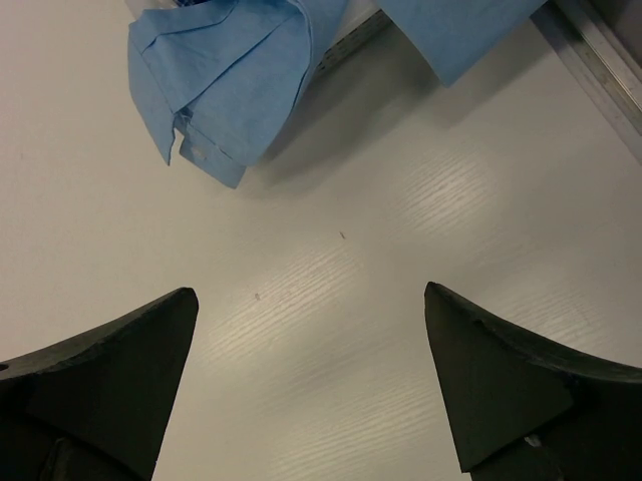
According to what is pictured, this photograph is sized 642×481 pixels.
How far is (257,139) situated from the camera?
0.811 ft

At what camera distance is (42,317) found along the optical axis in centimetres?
39.8

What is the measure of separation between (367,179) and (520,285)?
0.433 feet

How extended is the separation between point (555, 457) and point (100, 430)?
9.1 centimetres

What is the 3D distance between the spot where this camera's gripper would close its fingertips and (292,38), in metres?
0.155

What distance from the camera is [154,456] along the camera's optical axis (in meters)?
0.113

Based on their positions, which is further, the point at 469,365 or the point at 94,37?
the point at 94,37

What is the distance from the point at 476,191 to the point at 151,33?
0.769ft

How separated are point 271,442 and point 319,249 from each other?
16.6 cm

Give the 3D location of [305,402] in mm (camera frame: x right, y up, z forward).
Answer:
(-14, -128, 318)

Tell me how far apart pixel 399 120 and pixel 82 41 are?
326 millimetres

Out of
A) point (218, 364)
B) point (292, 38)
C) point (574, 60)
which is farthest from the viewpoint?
point (218, 364)

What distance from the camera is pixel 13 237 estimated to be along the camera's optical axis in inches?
16.16

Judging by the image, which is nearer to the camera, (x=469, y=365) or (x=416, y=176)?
(x=469, y=365)

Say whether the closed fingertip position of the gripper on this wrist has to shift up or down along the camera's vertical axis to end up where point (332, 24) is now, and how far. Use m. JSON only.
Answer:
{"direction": "up", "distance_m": 0.143}

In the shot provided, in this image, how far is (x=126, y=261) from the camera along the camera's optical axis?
1.210 feet

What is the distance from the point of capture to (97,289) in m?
0.378

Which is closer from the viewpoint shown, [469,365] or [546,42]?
[469,365]

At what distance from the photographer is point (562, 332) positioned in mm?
266

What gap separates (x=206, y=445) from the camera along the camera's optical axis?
0.345m

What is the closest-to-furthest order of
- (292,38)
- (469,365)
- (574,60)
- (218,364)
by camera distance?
(469,365), (292,38), (574,60), (218,364)

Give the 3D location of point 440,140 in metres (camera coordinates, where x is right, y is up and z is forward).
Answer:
(0.086, 0.075, 0.289)

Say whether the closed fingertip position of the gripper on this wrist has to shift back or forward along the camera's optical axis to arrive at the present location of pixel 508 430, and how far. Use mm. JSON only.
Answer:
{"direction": "back", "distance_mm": 66}

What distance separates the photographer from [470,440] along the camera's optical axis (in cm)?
10.4

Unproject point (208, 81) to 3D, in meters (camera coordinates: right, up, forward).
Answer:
(-0.068, 0.096, 0.234)

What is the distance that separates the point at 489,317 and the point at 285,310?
231mm

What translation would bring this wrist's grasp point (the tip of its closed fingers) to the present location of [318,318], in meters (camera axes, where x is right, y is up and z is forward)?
(0.002, -0.040, 0.166)
